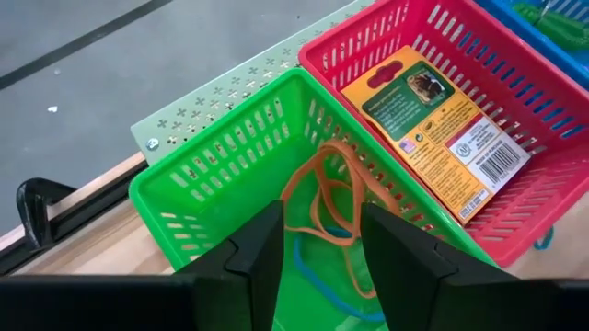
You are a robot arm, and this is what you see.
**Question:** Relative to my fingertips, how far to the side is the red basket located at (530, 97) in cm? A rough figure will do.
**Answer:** right by 14 cm

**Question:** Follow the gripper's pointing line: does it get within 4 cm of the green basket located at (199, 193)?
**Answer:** no

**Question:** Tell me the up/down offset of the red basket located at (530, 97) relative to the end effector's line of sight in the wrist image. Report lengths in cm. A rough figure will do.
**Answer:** up by 3 cm

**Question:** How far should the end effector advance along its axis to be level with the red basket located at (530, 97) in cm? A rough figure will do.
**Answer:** approx. 9 cm

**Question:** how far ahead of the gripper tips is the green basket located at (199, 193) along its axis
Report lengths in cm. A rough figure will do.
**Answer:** approx. 7 cm

